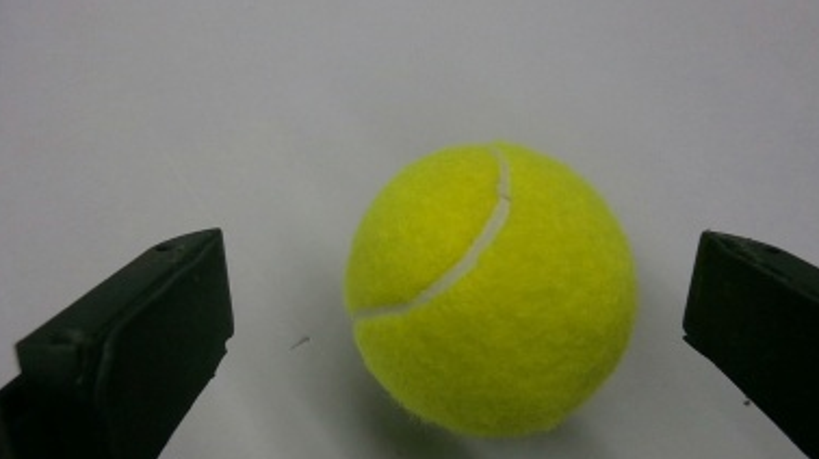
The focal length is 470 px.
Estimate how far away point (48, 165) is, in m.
0.170
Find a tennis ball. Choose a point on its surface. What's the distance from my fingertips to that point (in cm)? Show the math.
Where the fingertips would meet: at (454, 243), depth: about 11.2 cm
Tennis ball: at (490, 276), depth: about 8.3 cm
Ahead = object depth - fingertip depth = 8.3 - 11.2 = -2.9 cm
Right of the fingertips: about 0.4 cm
Down from the fingertips: about 0.4 cm
Straight-line distance = sqrt(ahead^2 + right^2 + down^2) = sqrt((-2.9)^2 + 0.4^2 + 0.4^2) = 3.0 cm
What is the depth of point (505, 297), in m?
0.082
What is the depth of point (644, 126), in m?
0.176
